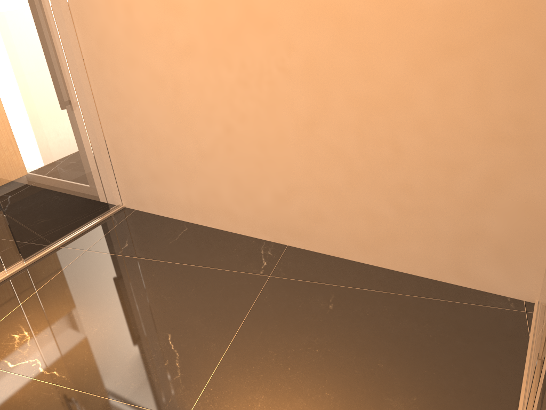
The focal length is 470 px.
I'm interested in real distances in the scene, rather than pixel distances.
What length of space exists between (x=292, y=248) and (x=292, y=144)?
0.70m

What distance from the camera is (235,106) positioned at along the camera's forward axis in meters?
2.75

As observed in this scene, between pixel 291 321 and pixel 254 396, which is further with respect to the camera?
pixel 291 321

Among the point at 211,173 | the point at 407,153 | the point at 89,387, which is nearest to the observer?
the point at 89,387

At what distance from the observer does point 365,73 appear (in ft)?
7.44

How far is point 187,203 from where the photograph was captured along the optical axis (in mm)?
3350

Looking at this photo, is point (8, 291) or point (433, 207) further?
point (8, 291)

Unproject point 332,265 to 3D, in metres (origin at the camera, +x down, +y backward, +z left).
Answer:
(0.35, -2.80, -0.35)

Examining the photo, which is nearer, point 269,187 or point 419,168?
point 419,168

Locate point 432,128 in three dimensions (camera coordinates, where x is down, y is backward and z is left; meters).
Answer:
(-0.36, -2.22, -0.75)

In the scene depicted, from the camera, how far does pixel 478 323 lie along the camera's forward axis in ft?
7.43

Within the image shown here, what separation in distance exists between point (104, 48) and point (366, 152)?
1864mm

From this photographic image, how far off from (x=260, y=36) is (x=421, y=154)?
40.3 inches

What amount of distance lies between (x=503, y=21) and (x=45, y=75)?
8.59 feet

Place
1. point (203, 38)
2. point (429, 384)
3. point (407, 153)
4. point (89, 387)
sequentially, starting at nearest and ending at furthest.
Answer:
point (429, 384) < point (89, 387) < point (407, 153) < point (203, 38)

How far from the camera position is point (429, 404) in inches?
74.5

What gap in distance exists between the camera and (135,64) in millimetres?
3007

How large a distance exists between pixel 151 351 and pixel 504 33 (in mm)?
2104

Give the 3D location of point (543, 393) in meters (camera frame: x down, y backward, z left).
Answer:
(0.56, -1.42, -0.81)

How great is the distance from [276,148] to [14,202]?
1689 mm

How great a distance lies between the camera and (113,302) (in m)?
2.67

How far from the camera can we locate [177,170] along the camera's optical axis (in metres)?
3.25

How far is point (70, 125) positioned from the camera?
3214 millimetres
